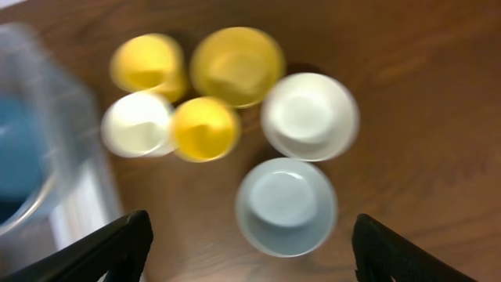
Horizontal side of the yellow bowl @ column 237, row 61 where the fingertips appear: right
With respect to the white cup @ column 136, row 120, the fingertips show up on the right side of the frame.
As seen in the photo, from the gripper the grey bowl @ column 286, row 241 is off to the right.
